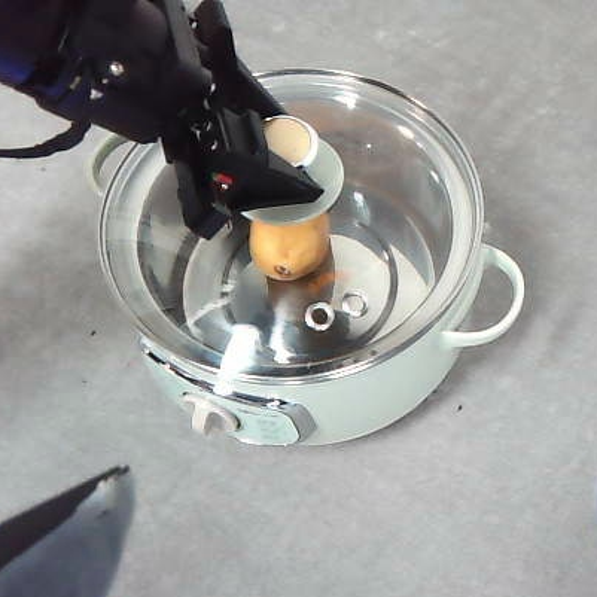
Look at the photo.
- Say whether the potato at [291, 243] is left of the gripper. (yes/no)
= yes
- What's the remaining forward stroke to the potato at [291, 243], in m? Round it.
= 0.32
